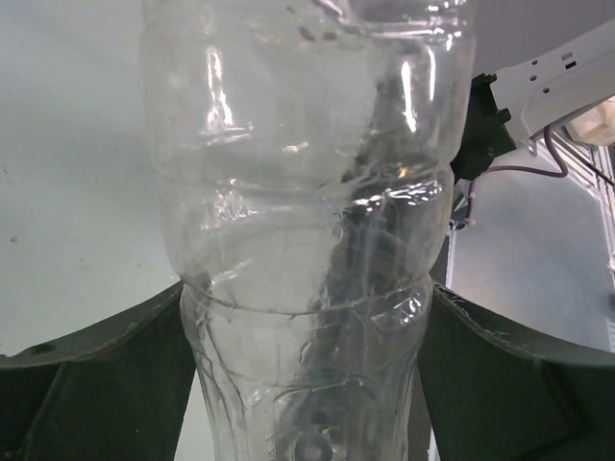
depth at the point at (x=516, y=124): 37 centimetres
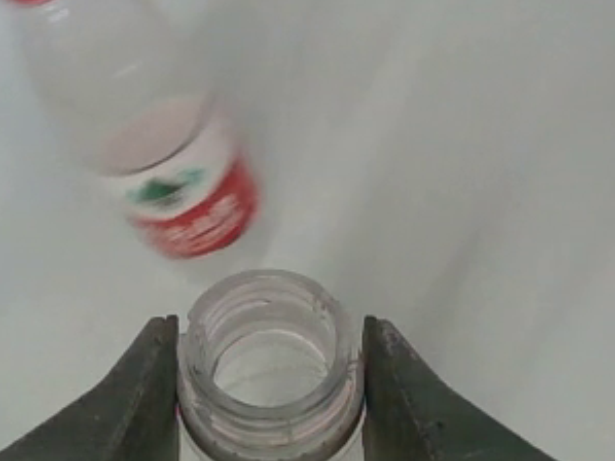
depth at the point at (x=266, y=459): 13 centimetres
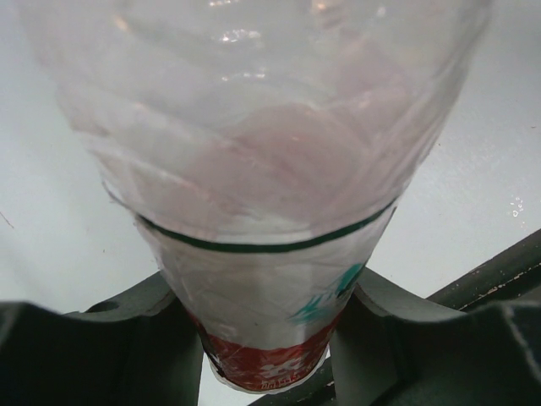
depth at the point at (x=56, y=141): 33 centimetres
